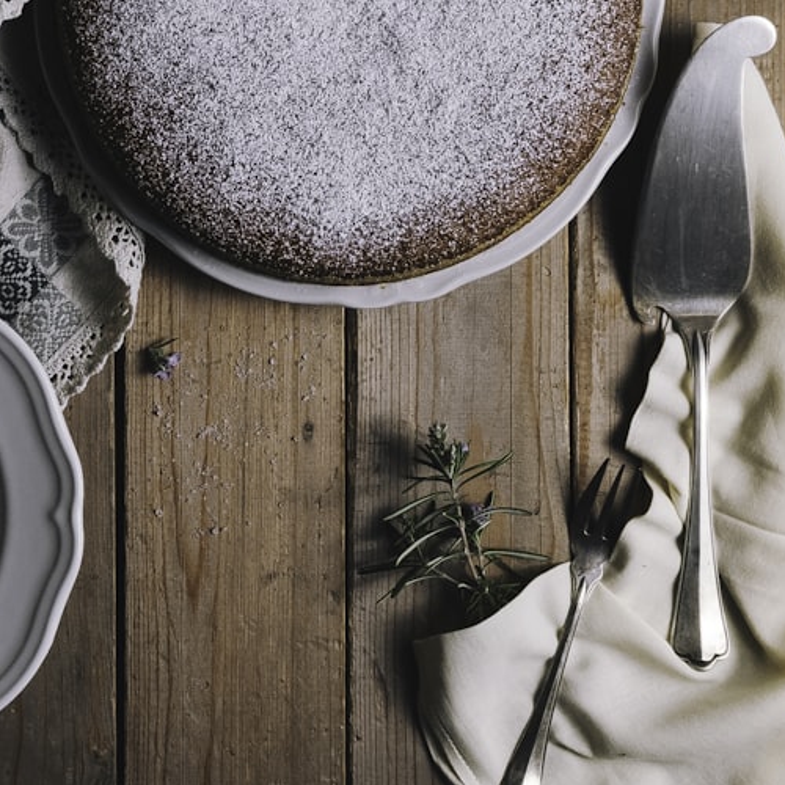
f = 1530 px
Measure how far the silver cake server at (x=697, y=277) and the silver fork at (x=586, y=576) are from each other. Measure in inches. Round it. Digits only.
5
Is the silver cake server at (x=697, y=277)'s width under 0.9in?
no
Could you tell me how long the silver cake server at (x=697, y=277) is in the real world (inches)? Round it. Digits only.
10
